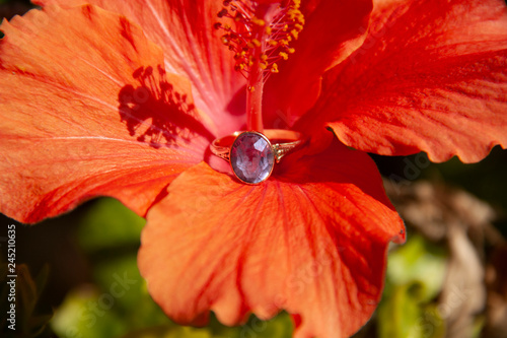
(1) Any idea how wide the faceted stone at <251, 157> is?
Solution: 0.009 m
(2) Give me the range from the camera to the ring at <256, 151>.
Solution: 0.162 m
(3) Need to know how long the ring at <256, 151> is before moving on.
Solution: 0.020 m
